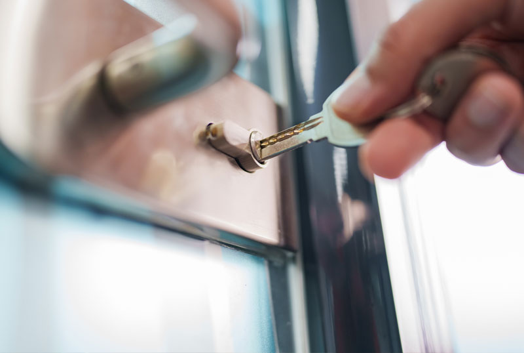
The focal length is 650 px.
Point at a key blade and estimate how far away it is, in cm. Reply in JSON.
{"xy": [290, 138], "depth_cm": 23.8}
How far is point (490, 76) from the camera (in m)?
0.200
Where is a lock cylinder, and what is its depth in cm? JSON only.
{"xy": [236, 144], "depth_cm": 24.4}
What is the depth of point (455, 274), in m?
0.300
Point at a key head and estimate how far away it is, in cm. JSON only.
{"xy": [454, 77], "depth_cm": 20.4}
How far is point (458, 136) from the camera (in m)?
0.214
